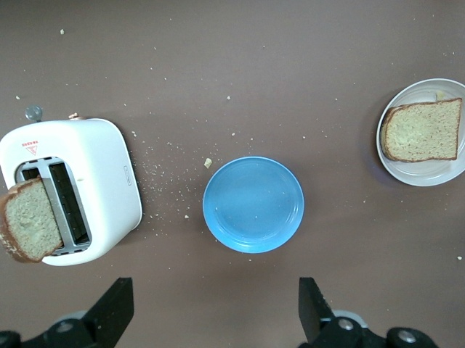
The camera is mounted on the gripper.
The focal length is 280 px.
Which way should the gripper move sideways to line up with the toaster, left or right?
left
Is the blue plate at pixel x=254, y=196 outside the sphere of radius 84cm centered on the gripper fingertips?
no
